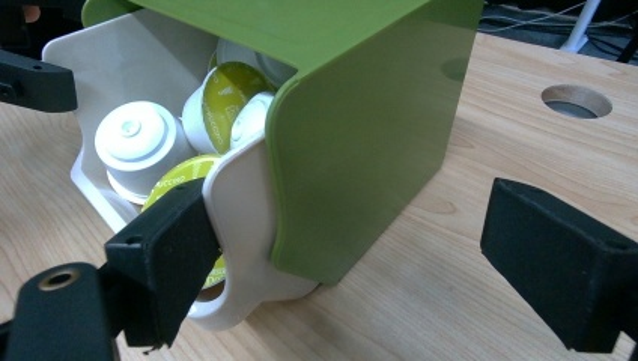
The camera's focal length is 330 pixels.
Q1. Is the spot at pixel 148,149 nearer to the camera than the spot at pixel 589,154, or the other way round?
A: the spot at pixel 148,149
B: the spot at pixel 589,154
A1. A

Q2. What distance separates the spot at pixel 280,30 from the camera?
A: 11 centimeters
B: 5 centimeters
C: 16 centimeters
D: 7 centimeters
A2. A

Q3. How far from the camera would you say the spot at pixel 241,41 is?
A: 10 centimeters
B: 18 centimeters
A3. A

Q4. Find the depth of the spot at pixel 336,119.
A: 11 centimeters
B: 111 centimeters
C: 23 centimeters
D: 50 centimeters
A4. A

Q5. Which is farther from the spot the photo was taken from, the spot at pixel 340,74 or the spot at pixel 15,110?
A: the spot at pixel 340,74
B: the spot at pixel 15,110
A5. B

